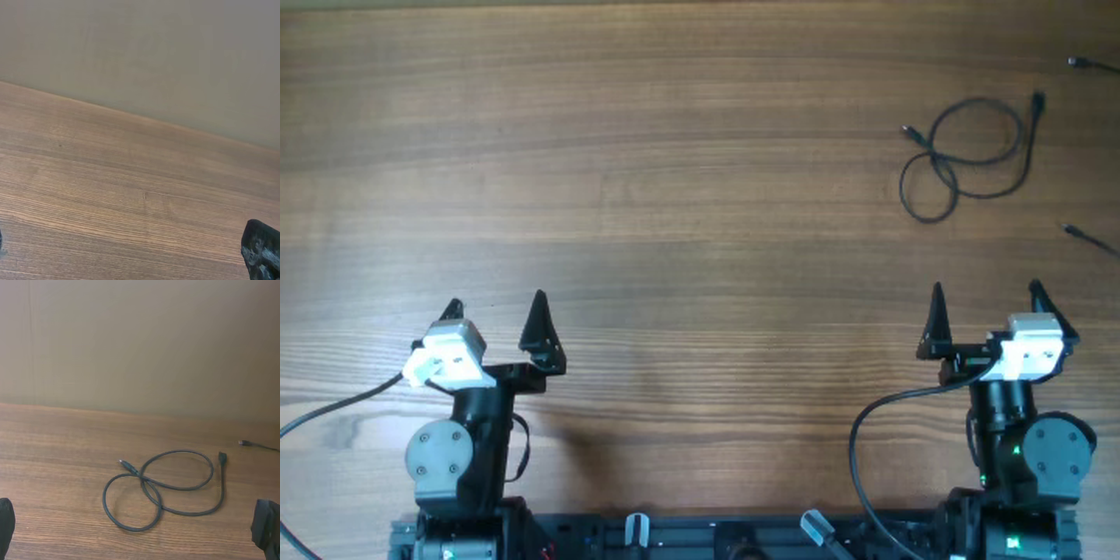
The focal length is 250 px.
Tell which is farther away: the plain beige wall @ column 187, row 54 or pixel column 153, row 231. The plain beige wall @ column 187, row 54.
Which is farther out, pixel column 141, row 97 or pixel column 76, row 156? Pixel column 141, row 97 is farther.
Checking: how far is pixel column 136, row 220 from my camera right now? Maybe 34 cm.
